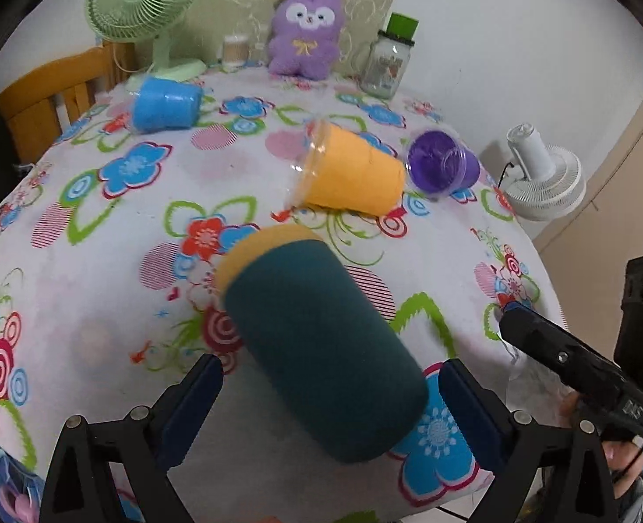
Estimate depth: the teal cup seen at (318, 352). about 4.4 inches
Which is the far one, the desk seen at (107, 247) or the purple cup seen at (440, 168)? the purple cup
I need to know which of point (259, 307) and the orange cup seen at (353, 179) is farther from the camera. the orange cup seen at (353, 179)
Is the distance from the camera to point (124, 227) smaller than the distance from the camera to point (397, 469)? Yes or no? no
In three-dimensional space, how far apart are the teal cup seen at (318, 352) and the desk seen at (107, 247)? about 7.1 inches
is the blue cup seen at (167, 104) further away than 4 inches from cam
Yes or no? yes
